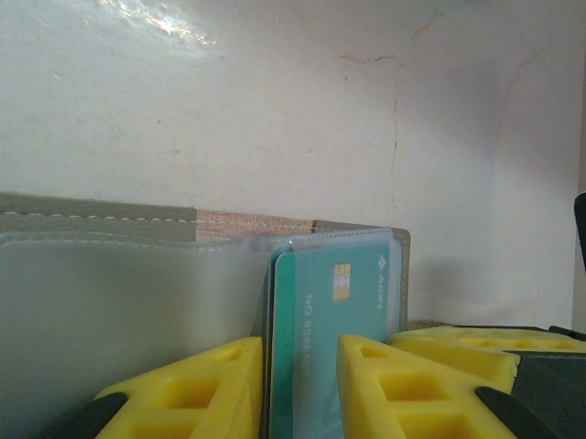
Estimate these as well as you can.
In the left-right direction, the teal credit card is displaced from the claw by 0.4 inches to the right.
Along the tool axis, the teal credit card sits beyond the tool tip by 0.9 inches.
